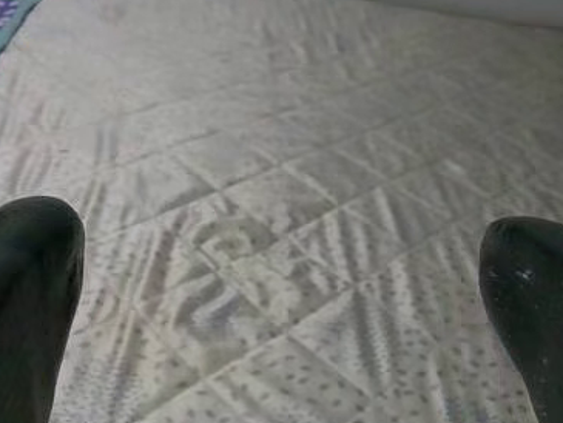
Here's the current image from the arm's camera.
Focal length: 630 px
<question>hey which is further back, the spot at (x=525, y=334) or the spot at (x=23, y=176)</question>
<answer>The spot at (x=23, y=176).</answer>
<question>When you look at this picture and think about how far things are from the camera, which would you say is nearer, the spot at (x=482, y=400) or the spot at (x=341, y=3)?</question>
<answer>The spot at (x=482, y=400).</answer>
<question>The spot at (x=300, y=156) farther than the spot at (x=119, y=416) by?</question>
<answer>Roughly 32.3cm.</answer>
